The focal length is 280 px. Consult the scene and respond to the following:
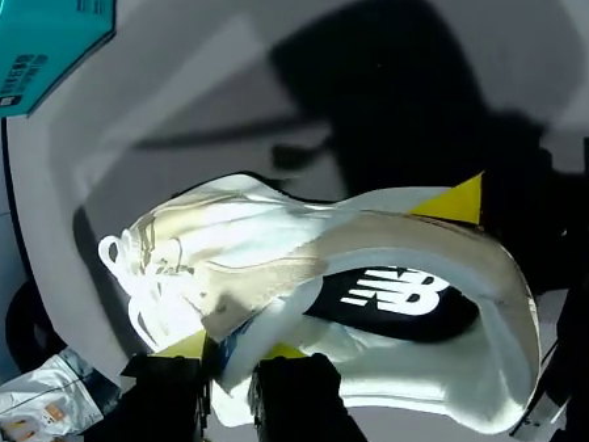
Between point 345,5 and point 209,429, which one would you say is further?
point 209,429

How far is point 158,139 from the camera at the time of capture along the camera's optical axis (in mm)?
219

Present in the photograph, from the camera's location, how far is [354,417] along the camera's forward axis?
218 mm

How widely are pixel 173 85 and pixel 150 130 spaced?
1.93 inches

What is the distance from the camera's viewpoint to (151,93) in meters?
0.21

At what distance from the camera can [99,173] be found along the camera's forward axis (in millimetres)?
266

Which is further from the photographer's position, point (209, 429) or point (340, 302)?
point (209, 429)

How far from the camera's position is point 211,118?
194mm

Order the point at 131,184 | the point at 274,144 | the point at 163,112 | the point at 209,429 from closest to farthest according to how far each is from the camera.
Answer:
the point at 274,144, the point at 163,112, the point at 131,184, the point at 209,429

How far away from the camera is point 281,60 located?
0.540 feet

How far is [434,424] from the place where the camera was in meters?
0.19

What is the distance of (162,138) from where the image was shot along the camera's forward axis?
0.711 ft

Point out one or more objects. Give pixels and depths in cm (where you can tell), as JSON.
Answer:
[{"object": "sneaker", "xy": [358, 257]}, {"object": "dark insole", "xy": [391, 295], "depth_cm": 13.8}, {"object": "tongue", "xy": [226, 325]}]

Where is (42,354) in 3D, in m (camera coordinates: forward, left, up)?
(1.453, 2.135, -1.194)

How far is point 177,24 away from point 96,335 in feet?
1.74

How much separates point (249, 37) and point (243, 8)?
0.03m

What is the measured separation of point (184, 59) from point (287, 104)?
102mm

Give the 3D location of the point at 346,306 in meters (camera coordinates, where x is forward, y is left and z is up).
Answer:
(0.147, -0.030, -0.046)
